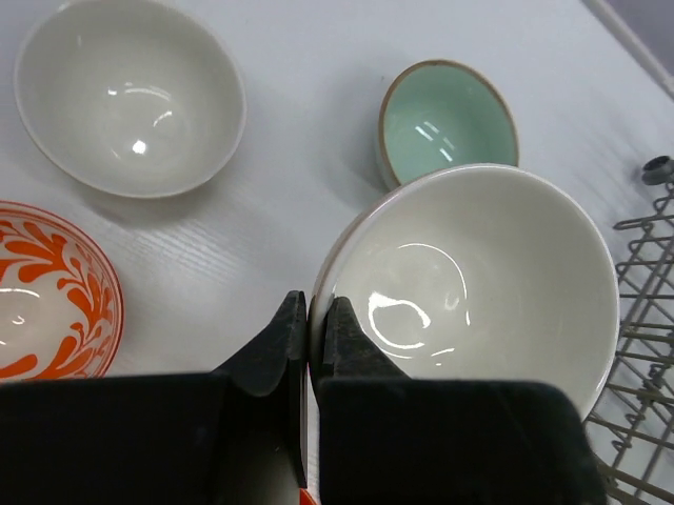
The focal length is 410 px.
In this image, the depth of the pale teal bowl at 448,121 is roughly 13.0 inches.
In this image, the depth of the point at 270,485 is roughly 2.7 inches.
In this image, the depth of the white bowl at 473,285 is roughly 7.2 inches.
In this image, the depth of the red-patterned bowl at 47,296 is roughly 9.5 inches.
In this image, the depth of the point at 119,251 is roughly 10.5 inches.
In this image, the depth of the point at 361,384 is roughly 1.4 inches.
